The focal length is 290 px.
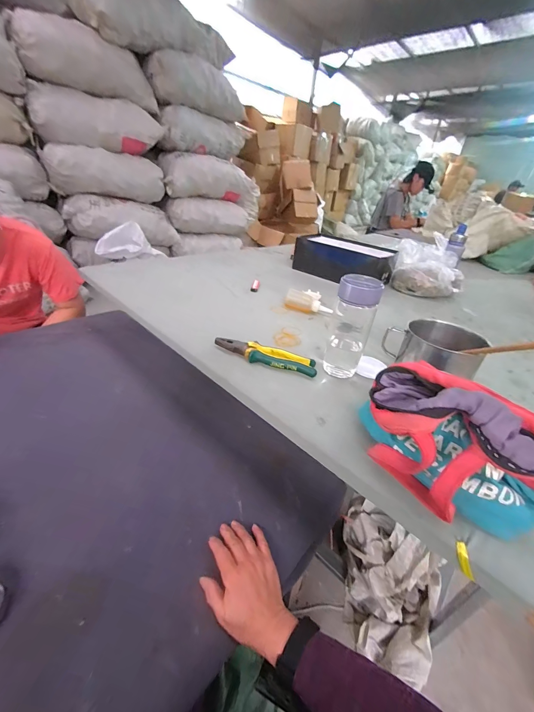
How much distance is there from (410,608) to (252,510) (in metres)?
0.448

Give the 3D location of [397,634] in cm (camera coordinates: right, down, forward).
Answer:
(26.4, 56.2, 59.2)

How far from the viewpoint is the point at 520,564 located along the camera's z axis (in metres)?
0.294

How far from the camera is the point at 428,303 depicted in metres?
0.903

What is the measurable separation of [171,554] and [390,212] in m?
2.622

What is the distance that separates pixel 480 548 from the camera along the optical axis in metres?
0.304

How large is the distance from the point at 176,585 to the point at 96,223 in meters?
2.437

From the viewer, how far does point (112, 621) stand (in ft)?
1.211

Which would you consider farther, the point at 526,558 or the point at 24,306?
the point at 24,306

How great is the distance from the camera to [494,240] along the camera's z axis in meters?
1.437

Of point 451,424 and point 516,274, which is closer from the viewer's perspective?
point 451,424

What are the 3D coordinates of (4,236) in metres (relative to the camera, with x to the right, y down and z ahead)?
(-0.724, -0.329, 0.809)

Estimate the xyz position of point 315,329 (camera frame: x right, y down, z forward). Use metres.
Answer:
(0.116, -0.064, 0.697)

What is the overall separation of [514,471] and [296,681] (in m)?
0.325

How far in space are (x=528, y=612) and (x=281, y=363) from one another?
1.323 ft

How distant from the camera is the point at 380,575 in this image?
0.652 meters

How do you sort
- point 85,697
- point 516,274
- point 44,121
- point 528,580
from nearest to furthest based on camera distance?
1. point 528,580
2. point 85,697
3. point 516,274
4. point 44,121

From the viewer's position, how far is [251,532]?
461 millimetres

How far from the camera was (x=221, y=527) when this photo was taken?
461 mm

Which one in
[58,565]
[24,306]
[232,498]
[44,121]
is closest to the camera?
[58,565]

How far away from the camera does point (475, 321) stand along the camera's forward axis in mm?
855

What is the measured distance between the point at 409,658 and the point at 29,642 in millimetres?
626
